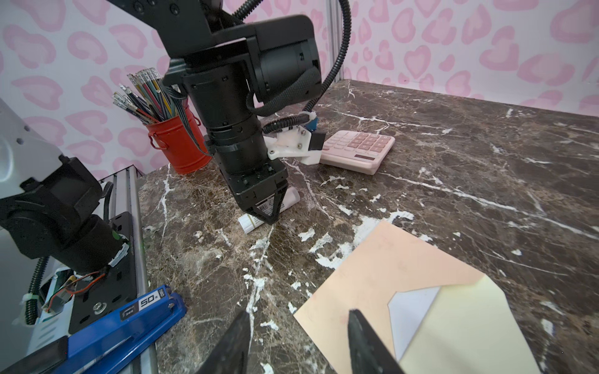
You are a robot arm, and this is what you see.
fingertips → the letter = 163 mm
forward gap from the jaw tips along the gripper's axis to the blue stapler = 69 mm
the blue stapler sideways correction = left by 163 mm
fingers-to-blue stapler vertical offset, gripper frame = down by 114 mm
